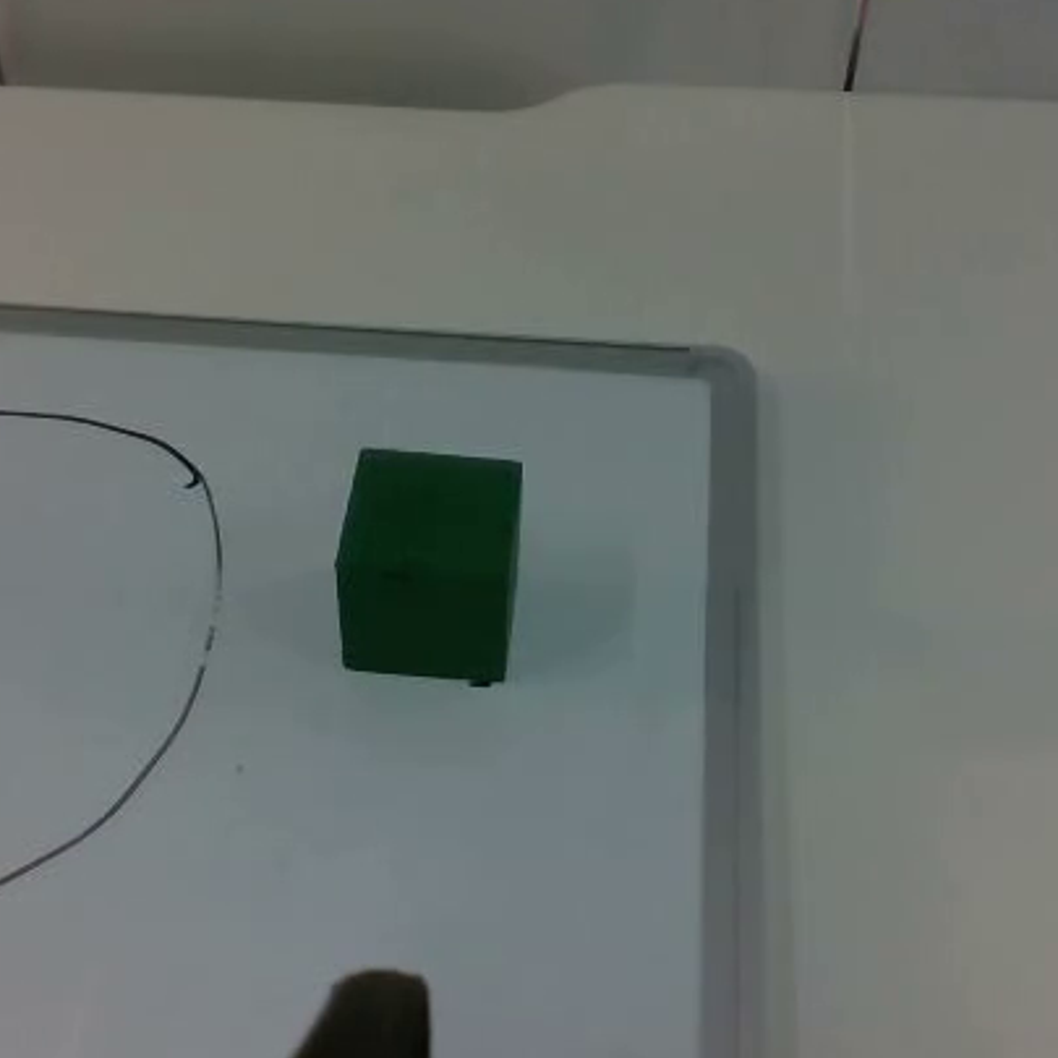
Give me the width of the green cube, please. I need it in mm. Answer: 50
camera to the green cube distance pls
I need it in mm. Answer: 448
